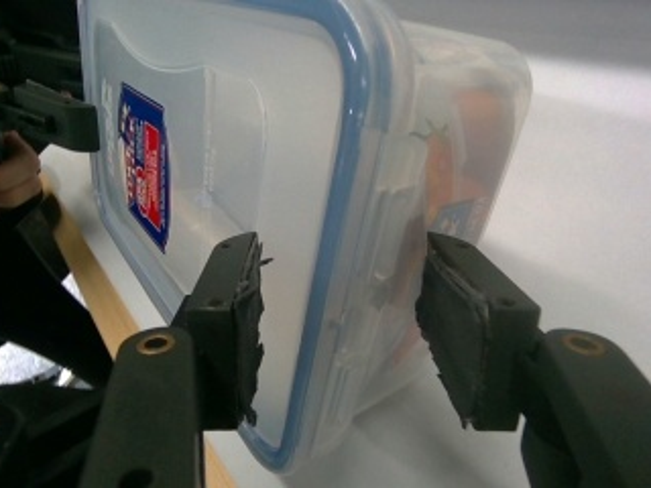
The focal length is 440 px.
State how much farther from the camera the spot at (x=291, y=448) is than the spot at (x=454, y=352). [m] Use a full sentence.
The camera's distance to the spot at (x=291, y=448) is greater than its distance to the spot at (x=454, y=352) by 0.031m.
Say whether the spot at (x=29, y=127) sits closer to the lens than the spot at (x=25, y=76) does.
Yes
Need depth of the spot at (x=527, y=401) from the camera. [m] Use a full sentence.
The spot at (x=527, y=401) lies at roughly 0.072m from the camera.
Compute the depth difference, the spot at (x=576, y=222) minus the spot at (x=483, y=430). [m] Use a full sentence.
Behind the spot at (x=483, y=430), at a greater camera distance, sits the spot at (x=576, y=222), by 0.090m.
distance from the spot at (x=527, y=401) to the spot at (x=454, y=352), in m? Use a full sentence.
The actual distance between the spot at (x=527, y=401) and the spot at (x=454, y=352) is close to 0.016m.
In the actual world, the spot at (x=25, y=76) is how far from the spot at (x=483, y=430), in m? Use a full sentence.
The distance separating the spot at (x=25, y=76) and the spot at (x=483, y=430) is roughly 0.285m.
